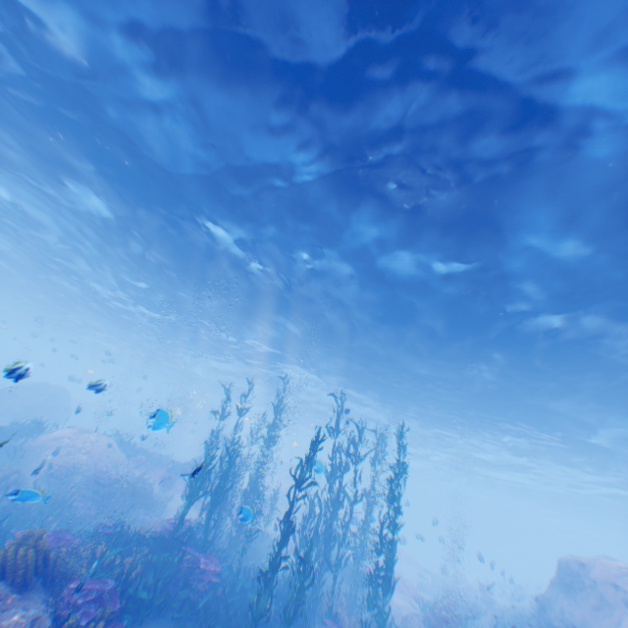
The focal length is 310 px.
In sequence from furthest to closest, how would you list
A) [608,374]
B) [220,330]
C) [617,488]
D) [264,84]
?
[617,488] → [220,330] → [608,374] → [264,84]

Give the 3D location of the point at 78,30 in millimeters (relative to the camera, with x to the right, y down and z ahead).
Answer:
(-6216, -7487, 8305)

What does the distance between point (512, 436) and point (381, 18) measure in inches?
1147

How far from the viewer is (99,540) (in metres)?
9.94

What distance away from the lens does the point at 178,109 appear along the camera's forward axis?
30.9 feet

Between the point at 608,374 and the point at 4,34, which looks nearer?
the point at 4,34

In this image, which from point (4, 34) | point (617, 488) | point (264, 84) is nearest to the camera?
point (264, 84)

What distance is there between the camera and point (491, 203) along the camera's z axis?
9062 millimetres

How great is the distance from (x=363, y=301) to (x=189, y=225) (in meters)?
8.76

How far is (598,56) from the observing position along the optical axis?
5.93m

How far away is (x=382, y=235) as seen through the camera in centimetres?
1129

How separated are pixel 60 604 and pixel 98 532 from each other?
14.6 ft

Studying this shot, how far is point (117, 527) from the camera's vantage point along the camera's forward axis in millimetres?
10773

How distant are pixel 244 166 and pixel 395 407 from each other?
24284mm

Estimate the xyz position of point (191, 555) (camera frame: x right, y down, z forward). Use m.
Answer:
(-4.02, 7.96, 10.34)

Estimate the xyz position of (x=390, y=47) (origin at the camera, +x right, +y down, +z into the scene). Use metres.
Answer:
(1.63, -5.70, 6.72)

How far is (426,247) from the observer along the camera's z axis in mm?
11195

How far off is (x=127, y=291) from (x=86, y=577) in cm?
2080

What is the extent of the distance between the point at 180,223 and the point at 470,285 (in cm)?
1264

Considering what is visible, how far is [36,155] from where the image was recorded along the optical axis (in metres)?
13.1

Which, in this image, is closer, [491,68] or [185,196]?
[491,68]

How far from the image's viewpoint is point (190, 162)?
433 inches

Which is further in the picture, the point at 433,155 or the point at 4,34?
the point at 4,34
